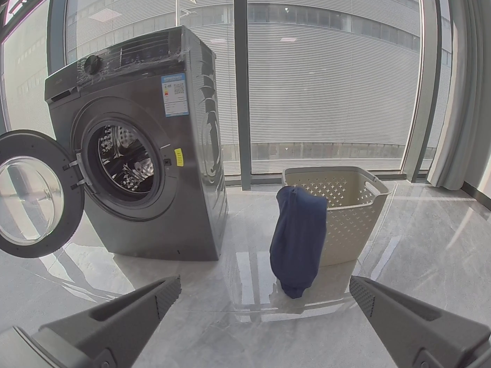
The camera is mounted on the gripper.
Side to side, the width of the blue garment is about 0.159 m.
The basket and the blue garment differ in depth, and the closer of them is the blue garment.
